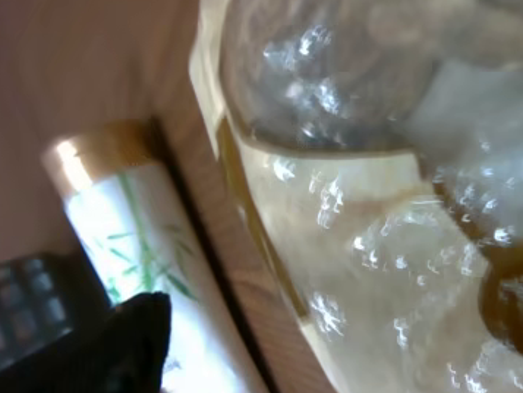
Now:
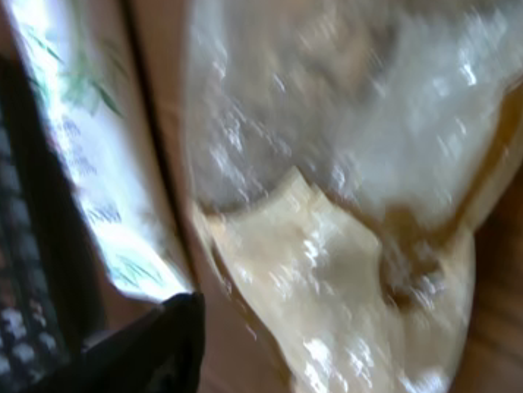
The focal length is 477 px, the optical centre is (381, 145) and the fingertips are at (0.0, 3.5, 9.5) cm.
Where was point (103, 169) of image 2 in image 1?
[186, 361]
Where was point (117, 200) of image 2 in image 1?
[209, 392]
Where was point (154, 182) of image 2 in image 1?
[244, 362]
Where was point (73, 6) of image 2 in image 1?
[130, 200]
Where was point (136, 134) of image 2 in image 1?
[214, 312]
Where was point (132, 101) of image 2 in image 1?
[204, 279]
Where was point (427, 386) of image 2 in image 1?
out of view
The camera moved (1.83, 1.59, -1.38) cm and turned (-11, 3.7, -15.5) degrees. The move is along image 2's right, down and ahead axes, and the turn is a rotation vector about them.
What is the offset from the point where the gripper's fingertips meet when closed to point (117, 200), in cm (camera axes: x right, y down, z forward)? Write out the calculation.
Match in image 1: (209, 392)
Lens distortion: small
With the camera's turn undone = (209, 392) rotated by (11, -3.7, 15.5) degrees = (140, 236)
Parallax in y = 236 - 200 = 36 px
Pixels from centre = 236 - 145 = 91 px
Depth = (focal length * move down - pixels from centre * move ahead) / parallax = (477 * 1.59 - 91 * (-1.38)) / 36 = (758.43 - (-125.58)) / 36 = 884.01 / 36 = 24.6 cm
Right of the camera = (x - centre x) * depth / focal length = (117 - 381) * 24.6 / 477 = -13.6 cm
Down from the camera = (y - centre y) * depth / focal length = (200 - 145) * 24.6 / 477 = 2.8 cm
From the fingertips = (right, down, depth) - fingertips = (-13.6, 2.8, 24.6) - (0.0, 3.5, 9.5) = (-13.6, -0.7, 15.1) cm
If I closed now, would that point be between the fingertips? no
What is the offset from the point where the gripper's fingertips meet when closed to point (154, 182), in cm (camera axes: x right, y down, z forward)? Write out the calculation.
Match in image 1: (244, 362)
Lens distortion: small
With the camera's turn undone = (244, 362) rotated by (11, -3.7, 15.5) degrees = (180, 218)
Parallax in y = 218 - 182 = 36 px
Pixels from centre = 218 - 145 = 73 px
Depth = (focal length * move down - pixels from centre * move ahead) / parallax = (477 * 1.59 - 73 * (-1.38)) / 36 = (758.43 - (-100.74)) / 36 = 859.17 / 36 = 23.9 cm
Right of the camera = (x - centre x) * depth / focal length = (154 - 381) * 23.9 / 477 = -11.4 cm
Down from the camera = (y - centre y) * depth / focal length = (182 - 145) * 23.9 / 477 = 1.9 cm
From the fingertips = (right, down, depth) - fingertips = (-11.4, 1.9, 23.9) - (0.0, 3.5, 9.5) = (-11.4, -1.6, 14.4) cm
If I closed now, would that point be between the fingertips? no
